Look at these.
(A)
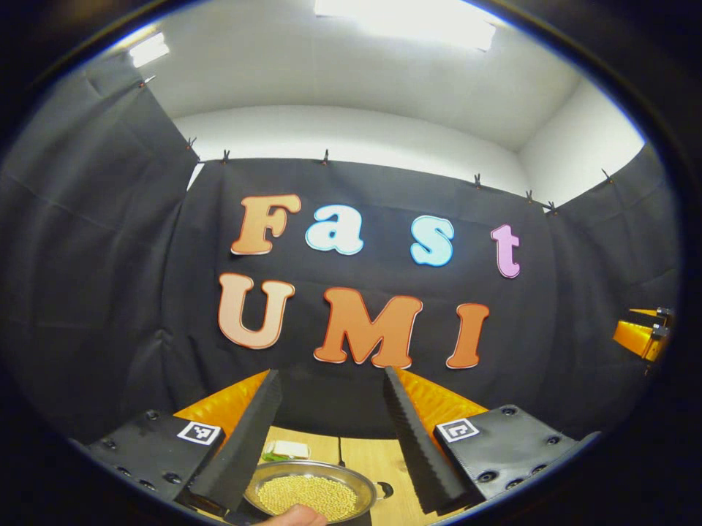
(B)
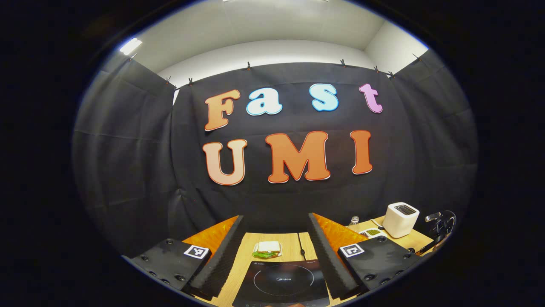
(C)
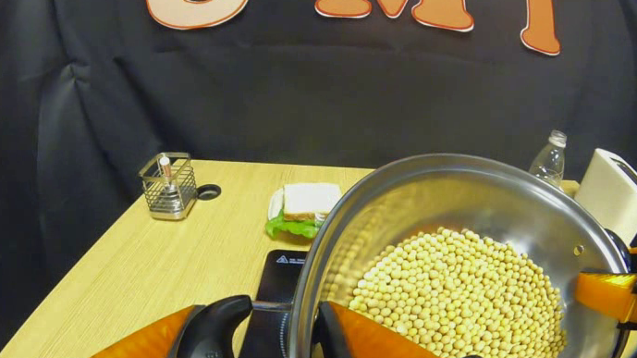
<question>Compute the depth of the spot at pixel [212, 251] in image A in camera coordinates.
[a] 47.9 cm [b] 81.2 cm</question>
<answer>b</answer>
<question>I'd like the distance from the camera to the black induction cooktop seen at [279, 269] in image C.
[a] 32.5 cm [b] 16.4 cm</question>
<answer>a</answer>
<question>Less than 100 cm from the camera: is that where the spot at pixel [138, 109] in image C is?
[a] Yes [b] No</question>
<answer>a</answer>
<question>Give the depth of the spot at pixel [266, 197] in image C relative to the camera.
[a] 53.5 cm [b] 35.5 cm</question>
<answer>a</answer>
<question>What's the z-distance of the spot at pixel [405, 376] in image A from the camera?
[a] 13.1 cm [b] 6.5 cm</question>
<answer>a</answer>
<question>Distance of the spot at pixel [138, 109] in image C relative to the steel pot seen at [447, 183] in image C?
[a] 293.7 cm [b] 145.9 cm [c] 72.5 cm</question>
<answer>c</answer>
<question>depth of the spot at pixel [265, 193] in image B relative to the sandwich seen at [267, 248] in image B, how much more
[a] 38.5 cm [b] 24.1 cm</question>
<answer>b</answer>
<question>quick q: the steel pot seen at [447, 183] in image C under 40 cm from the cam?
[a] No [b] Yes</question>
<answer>b</answer>
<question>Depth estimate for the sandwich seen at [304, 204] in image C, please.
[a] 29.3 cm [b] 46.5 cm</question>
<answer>b</answer>
